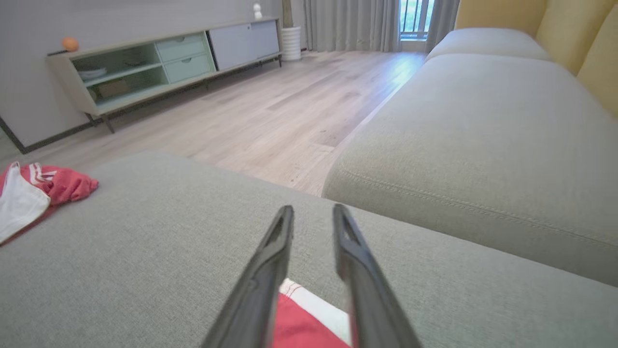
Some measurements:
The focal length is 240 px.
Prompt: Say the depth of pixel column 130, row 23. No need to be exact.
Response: Depth: 1.74 m.

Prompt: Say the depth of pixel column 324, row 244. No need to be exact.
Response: Depth: 0.26 m.

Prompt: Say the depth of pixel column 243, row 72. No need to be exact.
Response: Depth: 2.76 m.

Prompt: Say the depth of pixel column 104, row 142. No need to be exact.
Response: Depth: 1.50 m.

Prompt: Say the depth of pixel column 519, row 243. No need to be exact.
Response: Depth: 0.32 m.

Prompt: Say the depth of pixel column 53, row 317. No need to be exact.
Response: Depth: 0.21 m.

